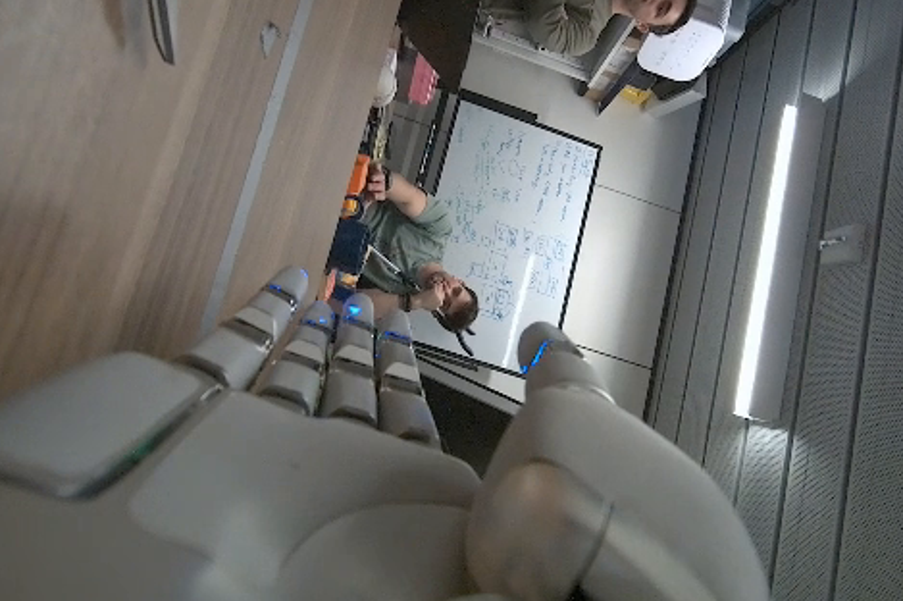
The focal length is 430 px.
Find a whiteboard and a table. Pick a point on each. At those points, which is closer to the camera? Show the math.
Whiteboard: at (516, 205), depth ≈ 224.6 cm
Table: at (24, 174), depth ≈ 11.6 cm
Compare the depths: 11.6 < 224.6
Closer to the camera: table
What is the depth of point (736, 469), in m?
1.732
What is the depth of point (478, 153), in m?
2.271
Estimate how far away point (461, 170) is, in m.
2.254
